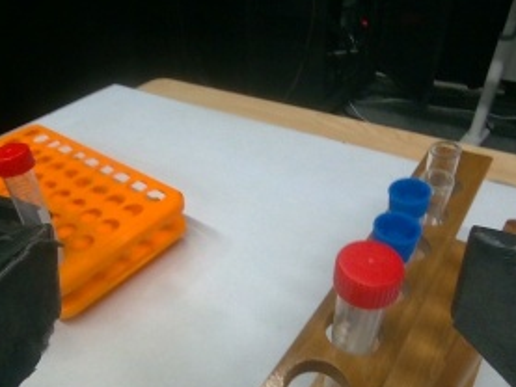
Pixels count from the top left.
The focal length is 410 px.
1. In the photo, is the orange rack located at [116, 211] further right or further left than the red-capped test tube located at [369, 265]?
left
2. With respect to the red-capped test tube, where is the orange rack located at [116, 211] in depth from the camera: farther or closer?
farther
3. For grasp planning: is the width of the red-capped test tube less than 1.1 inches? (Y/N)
Y
